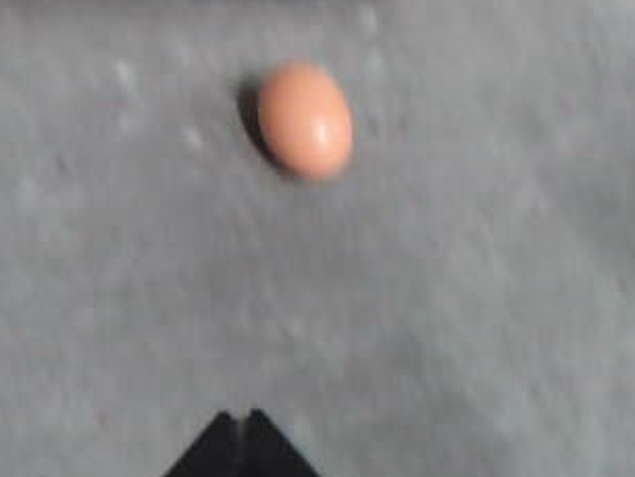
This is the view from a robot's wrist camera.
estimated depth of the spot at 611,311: 55.9 centimetres
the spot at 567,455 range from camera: 47.8 centimetres
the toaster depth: toaster not found
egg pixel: 305,117
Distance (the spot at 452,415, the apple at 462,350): no apple in this image
